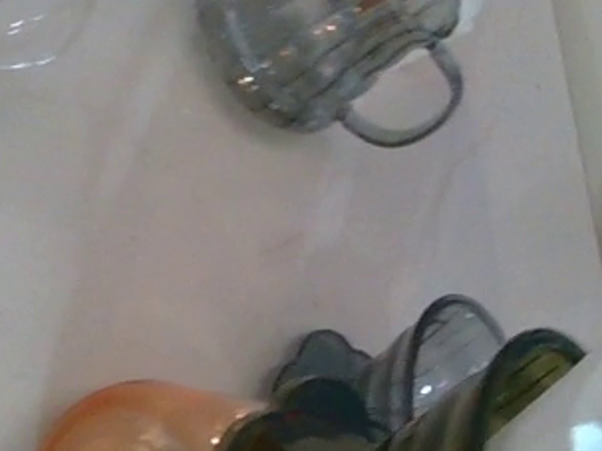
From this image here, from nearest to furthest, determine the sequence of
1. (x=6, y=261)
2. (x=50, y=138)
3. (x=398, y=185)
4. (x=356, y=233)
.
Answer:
(x=6, y=261)
(x=50, y=138)
(x=356, y=233)
(x=398, y=185)

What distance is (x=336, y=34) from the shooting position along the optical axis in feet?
1.142

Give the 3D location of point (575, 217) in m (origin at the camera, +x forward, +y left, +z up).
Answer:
(0.724, -0.245, 0.006)

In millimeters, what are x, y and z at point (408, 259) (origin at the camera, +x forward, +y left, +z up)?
(476, -64, -21)

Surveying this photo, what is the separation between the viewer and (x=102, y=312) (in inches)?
11.43

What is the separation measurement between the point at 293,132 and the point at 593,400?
0.293 meters

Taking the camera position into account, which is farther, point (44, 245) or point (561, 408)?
point (44, 245)

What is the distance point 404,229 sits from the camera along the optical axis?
480 millimetres

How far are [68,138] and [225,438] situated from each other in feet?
0.482

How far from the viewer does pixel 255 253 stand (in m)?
0.368

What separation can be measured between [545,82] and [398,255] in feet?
1.144

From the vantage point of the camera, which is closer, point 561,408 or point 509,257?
point 561,408

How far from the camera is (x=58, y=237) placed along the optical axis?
283 millimetres

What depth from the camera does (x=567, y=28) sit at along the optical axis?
2.749 feet

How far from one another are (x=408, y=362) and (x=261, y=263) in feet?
0.326

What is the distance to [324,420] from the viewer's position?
229 millimetres

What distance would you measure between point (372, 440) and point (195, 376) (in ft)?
0.328

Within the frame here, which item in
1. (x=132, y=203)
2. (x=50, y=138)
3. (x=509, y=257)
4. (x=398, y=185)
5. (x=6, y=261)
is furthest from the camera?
(x=509, y=257)

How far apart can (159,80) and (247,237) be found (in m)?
0.081

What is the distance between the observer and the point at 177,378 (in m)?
0.312

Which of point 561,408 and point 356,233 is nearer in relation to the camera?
point 561,408

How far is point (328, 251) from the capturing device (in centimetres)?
41.5

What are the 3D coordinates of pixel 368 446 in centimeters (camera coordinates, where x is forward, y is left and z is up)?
(24.2, -2.1, -6.9)
